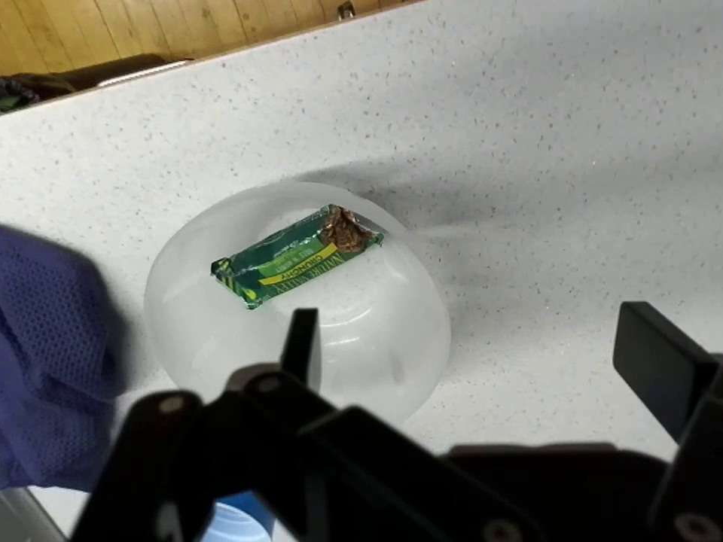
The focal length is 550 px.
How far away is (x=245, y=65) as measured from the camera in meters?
0.374

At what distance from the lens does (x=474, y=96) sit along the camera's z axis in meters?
0.372

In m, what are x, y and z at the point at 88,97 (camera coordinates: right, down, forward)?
(-0.193, -0.123, 0.393)

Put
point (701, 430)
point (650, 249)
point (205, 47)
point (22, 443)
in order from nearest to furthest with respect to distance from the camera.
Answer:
point (701, 430) < point (650, 249) < point (22, 443) < point (205, 47)

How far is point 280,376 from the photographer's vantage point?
0.119 metres

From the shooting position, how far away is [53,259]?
0.435 meters

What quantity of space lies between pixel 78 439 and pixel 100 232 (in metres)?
0.196

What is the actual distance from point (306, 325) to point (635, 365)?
9.0cm

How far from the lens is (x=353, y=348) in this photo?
44.8 cm

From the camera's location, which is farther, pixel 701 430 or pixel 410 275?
pixel 410 275

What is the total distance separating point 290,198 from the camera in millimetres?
393

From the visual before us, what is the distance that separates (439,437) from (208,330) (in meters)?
0.243

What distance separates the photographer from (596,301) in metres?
0.438

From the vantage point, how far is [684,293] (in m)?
0.428

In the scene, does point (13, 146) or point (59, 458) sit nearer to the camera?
point (13, 146)

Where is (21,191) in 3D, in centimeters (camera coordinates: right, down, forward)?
(-26.4, -6.2, 43.0)

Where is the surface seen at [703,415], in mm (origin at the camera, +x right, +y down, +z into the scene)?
(60, 26, 97)

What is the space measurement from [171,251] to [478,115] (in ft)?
0.739

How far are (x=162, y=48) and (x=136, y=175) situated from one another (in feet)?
3.470

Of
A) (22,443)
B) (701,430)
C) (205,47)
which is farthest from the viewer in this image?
(205,47)

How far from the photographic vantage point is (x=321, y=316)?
445 millimetres

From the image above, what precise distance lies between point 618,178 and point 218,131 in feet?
0.940

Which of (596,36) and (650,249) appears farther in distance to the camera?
(650,249)
